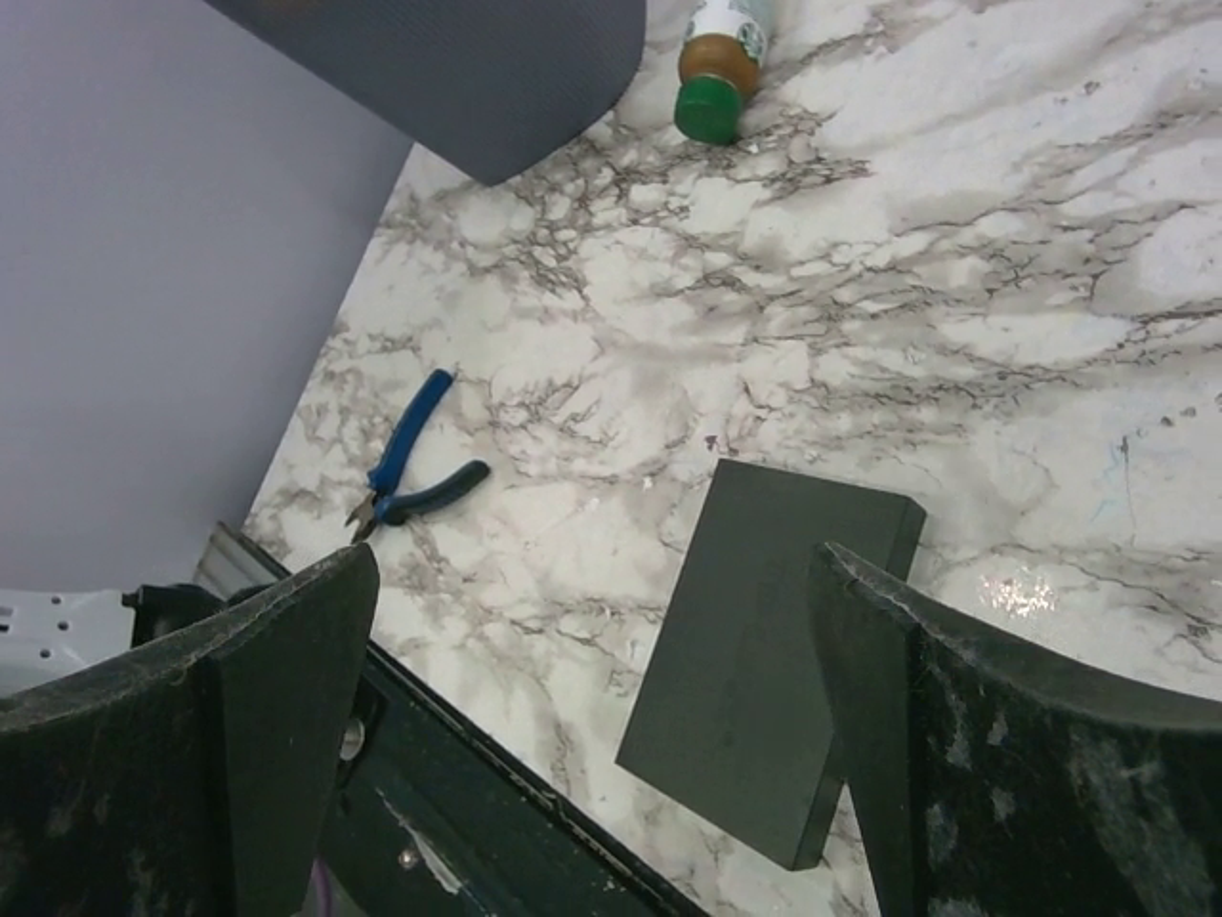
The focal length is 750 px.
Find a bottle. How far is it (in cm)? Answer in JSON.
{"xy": [728, 37], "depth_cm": 44.9}
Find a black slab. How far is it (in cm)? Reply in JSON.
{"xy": [728, 734], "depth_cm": 32.9}
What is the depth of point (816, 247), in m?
0.413
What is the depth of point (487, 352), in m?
0.578
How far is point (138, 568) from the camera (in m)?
0.746
